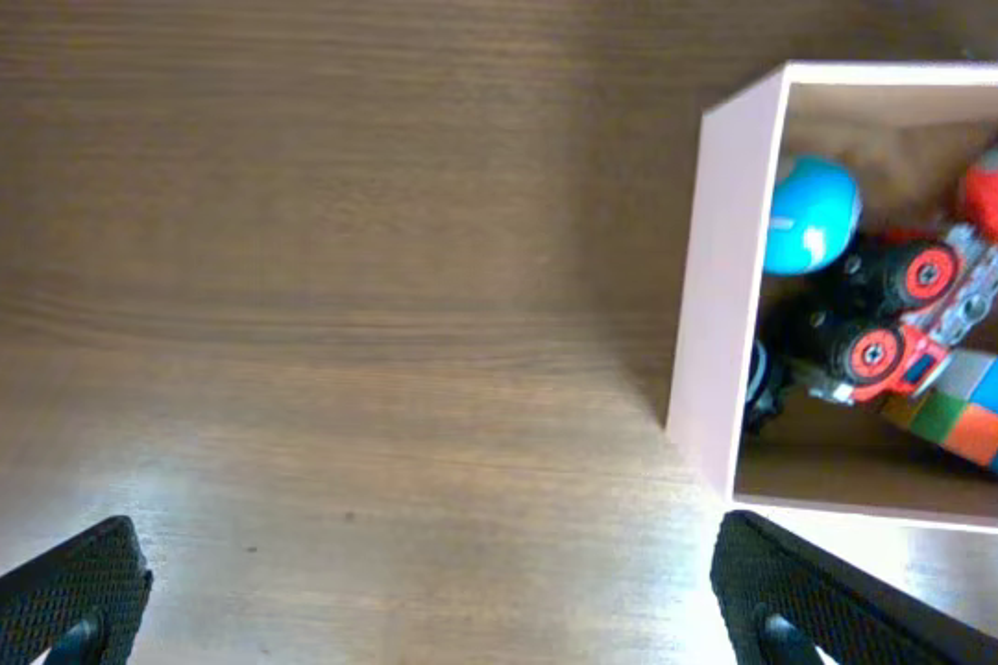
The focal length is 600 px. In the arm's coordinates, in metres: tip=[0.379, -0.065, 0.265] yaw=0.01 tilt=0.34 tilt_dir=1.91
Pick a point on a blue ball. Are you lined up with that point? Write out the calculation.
Blue ball: pixel (817, 196)
Going straight down, the gripper lands at: (486, 330)
Error right in the image ≈ 0.156 m
Error up in the image ≈ 0.073 m
Image right, in the arm's axes = (cos(yaw), sin(yaw)) = (cos(0.01), sin(0.01)) = (1.000, 0.010)
Image up, in the arm's axes = (-sin(yaw), cos(yaw)) = (-0.010, 1.000)
Move = error right * image right + error up * image up = 0.156 * (1.000, 0.010) + 0.073 * (-0.010, 1.000) = (0.155, 0.075) m
Target = tip + move = (0.379, -0.065) + (0.155, 0.075) = (0.534, 0.010) m
Length of the move = sqrt(0.155^2 + 0.075^2) = 0.172 m
Lined up (within 0.02 m)? 0.172 >= 0.02, so no
